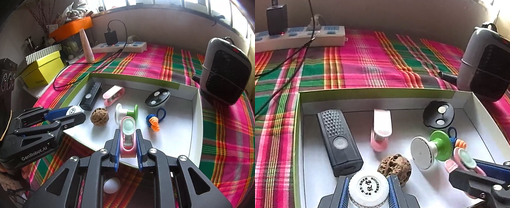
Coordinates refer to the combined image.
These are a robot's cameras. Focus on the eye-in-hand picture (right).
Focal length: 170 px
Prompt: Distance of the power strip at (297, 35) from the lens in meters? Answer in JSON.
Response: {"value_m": 0.314}

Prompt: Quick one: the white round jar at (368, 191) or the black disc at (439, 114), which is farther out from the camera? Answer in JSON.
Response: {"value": "black disc"}

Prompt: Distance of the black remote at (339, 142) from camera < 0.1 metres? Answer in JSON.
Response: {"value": false}

